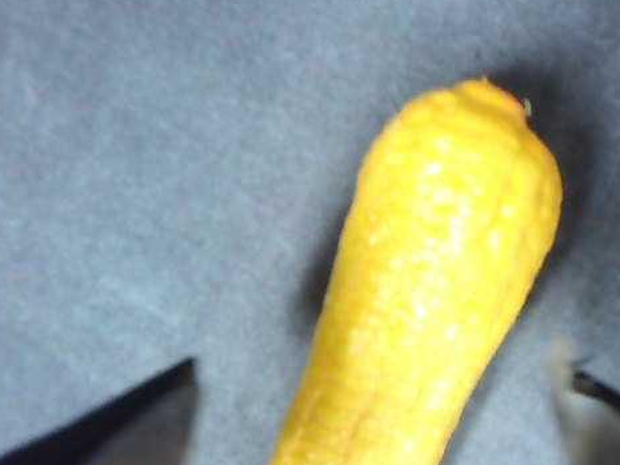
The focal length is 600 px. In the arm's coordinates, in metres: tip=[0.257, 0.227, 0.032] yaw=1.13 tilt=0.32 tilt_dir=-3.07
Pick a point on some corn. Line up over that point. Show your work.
Corn: pixel (410, 341)
Spot straight below the gripper: (379, 374)
Gap right in the picture: about 0.009 m
Gap up in the picture: about 0.012 m
Picture right, in the arm's axes = (cos(yaw), sin(yaw)) = (cos(1.13), sin(1.13)) = (0.427, 0.904)
Picture up, in the arm's axes = (-sin(yaw), cos(yaw)) = (-0.904, 0.427)
Move = gap right * picture right + gap up * picture up = 0.009 * (0.427, 0.904) + 0.012 * (-0.904, 0.427) = (-0.007, 0.013) m
Target = tip + move = (0.257, 0.227) + (-0.007, 0.013) = (0.250, 0.240) m
Length of the move = sqrt((-0.007)^2 + 0.013^2) = 0.015 m
Lined up before the move (within 0.02 m)? 0.015 < 0.02, so yes
